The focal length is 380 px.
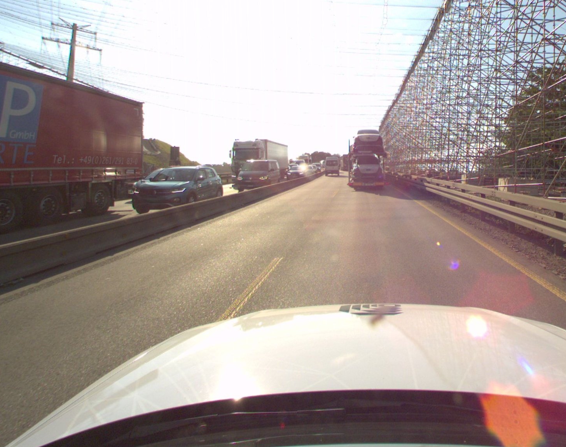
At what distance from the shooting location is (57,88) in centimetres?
1162

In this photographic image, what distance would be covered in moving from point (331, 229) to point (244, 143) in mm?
25136

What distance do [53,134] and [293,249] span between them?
26.9ft

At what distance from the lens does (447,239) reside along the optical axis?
23.5ft

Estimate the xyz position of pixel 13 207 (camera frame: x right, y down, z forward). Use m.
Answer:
(-6.28, -0.50, 10.86)

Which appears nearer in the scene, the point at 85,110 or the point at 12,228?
the point at 12,228

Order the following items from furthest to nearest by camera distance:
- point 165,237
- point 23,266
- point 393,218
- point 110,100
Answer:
point 110,100 → point 393,218 → point 165,237 → point 23,266

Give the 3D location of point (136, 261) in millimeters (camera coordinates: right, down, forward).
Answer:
(-2260, 547, 7025)

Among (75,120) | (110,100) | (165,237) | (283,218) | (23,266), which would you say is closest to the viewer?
(23,266)

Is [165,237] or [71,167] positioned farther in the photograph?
[71,167]

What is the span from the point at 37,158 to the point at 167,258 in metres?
6.45

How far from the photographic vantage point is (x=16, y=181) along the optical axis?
423 inches

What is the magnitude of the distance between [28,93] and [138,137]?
15.5 feet

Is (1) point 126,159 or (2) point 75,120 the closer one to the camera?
(2) point 75,120

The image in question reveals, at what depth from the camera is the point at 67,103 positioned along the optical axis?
11995 mm

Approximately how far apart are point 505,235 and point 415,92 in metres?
47.2

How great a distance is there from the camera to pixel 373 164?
71.8ft

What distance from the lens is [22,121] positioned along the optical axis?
35.1 ft

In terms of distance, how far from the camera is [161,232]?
32.0ft

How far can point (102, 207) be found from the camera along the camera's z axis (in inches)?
550

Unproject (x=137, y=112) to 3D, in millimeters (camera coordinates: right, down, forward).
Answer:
(-5207, -4148, 15122)

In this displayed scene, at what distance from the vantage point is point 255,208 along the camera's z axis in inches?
563

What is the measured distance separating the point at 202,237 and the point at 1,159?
523 centimetres
